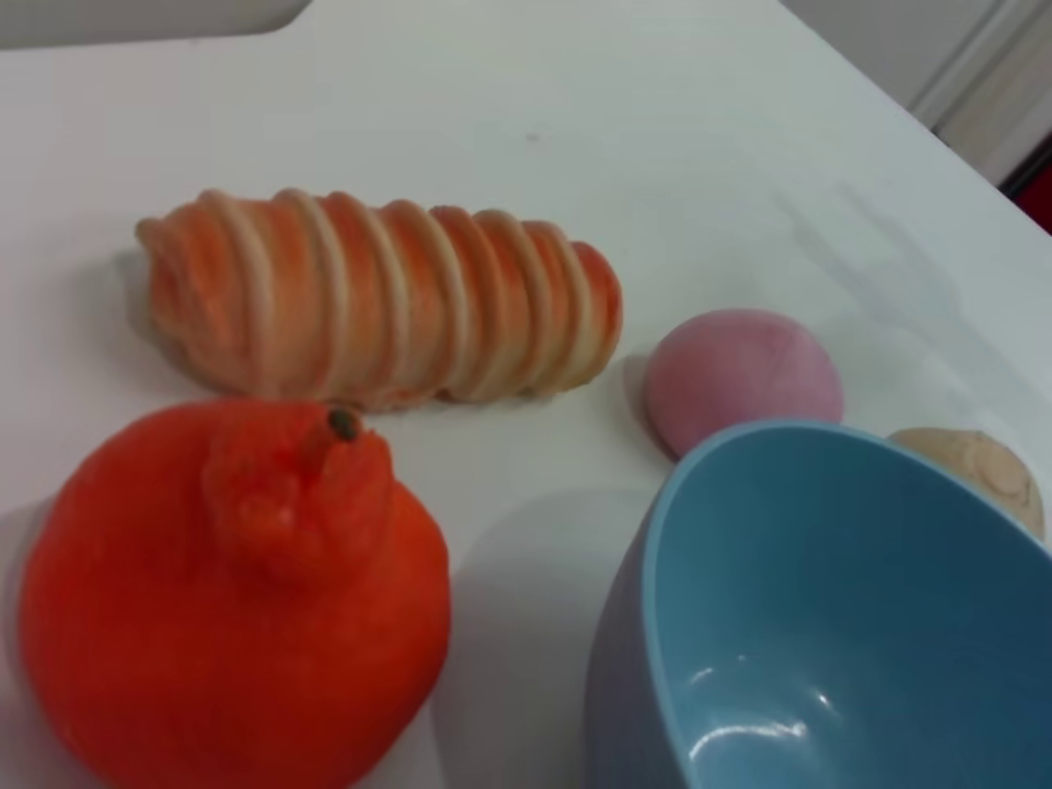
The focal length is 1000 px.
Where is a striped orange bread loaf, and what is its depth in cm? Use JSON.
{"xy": [298, 295], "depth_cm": 25.4}
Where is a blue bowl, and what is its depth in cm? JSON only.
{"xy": [827, 617], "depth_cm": 26.6}
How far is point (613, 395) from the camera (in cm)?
34.2
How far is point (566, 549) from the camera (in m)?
0.287
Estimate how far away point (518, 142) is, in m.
0.422
